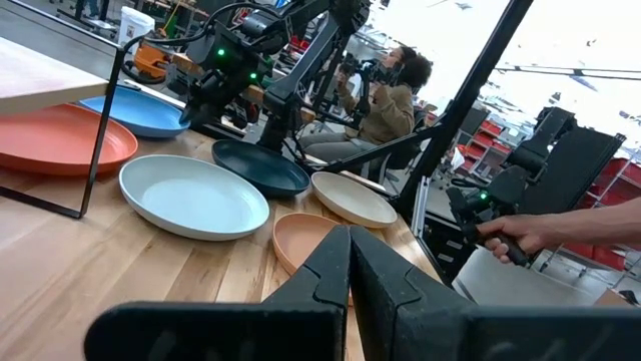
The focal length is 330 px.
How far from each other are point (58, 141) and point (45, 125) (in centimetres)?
3.7

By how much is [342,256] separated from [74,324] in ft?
0.872

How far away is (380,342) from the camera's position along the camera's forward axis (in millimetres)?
71

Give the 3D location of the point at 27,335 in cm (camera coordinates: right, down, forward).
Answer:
(-20.4, 10.5, 22.2)

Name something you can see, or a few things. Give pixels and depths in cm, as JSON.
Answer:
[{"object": "red plate", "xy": [55, 135], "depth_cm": 44.6}, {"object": "table", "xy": [200, 269], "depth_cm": 34.9}]

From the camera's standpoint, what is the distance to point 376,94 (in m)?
1.936

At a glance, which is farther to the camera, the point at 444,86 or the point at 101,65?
the point at 444,86

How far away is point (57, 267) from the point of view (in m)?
0.276

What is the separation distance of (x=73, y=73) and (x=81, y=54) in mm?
41

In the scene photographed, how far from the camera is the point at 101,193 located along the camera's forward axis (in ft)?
1.283

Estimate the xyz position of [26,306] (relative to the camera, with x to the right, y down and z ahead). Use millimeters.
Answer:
(-220, 91, 238)

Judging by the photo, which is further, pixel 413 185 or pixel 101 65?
pixel 413 185

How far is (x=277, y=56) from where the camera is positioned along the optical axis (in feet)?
2.237

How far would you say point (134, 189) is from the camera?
40.6 centimetres

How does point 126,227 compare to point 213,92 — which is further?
point 213,92

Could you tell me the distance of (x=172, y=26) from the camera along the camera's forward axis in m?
4.759

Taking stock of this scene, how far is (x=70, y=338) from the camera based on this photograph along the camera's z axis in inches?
9.12

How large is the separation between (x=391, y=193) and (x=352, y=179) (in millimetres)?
122
